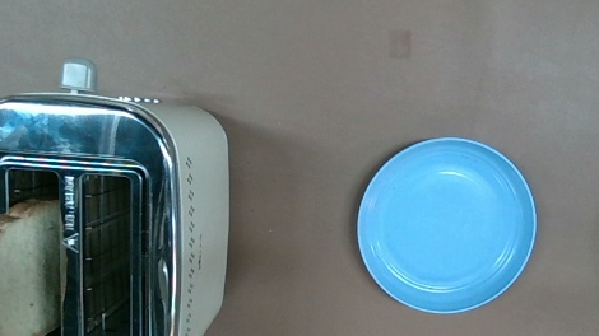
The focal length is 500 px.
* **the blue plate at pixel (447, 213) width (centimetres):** 19.8
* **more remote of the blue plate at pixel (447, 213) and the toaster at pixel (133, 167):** blue plate
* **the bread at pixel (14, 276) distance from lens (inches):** 13.6
